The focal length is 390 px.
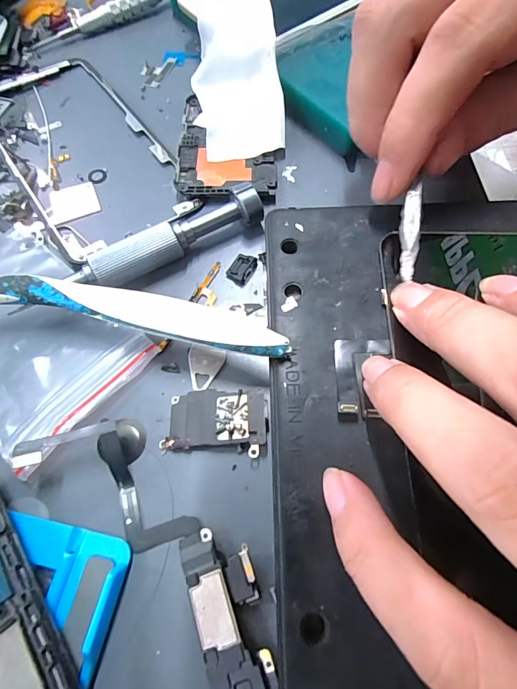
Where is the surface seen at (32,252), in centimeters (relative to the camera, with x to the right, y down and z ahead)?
(-9.7, -4.1, 17.1)

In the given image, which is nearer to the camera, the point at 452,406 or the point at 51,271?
the point at 452,406

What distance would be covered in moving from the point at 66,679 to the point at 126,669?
17 millimetres

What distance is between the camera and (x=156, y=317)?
136mm

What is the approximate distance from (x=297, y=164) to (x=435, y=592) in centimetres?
17.5

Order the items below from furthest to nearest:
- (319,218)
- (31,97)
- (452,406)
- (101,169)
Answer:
(31,97) → (101,169) → (319,218) → (452,406)

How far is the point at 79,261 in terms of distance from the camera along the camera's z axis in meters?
0.165

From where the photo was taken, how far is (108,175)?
7.47 inches

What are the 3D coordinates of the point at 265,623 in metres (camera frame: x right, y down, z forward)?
(0.002, 0.079, 0.119)

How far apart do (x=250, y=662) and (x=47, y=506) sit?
3.05 inches

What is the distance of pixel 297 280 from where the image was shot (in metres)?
0.146

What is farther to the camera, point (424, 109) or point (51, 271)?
point (51, 271)

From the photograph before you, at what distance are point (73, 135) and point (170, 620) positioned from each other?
216mm

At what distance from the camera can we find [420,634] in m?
0.079

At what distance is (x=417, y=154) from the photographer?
127 mm

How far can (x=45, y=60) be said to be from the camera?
0.737 ft

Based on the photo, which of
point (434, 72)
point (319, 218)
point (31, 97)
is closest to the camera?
point (434, 72)

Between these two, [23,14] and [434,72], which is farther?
[23,14]

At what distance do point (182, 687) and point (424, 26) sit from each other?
8.08 inches

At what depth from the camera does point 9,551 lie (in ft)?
0.385

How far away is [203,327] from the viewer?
0.133 meters

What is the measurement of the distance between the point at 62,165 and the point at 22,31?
0.379 ft

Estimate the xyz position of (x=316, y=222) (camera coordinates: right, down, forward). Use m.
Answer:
(0.024, -0.050, 0.155)
